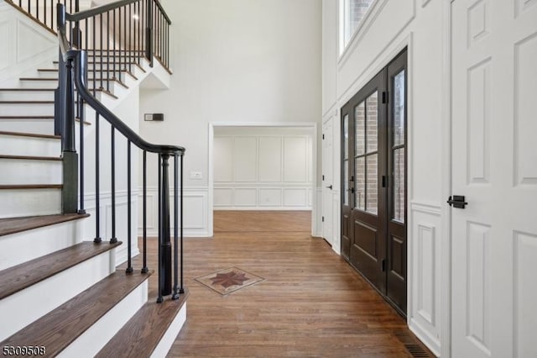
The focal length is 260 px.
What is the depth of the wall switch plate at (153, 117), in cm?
456.6
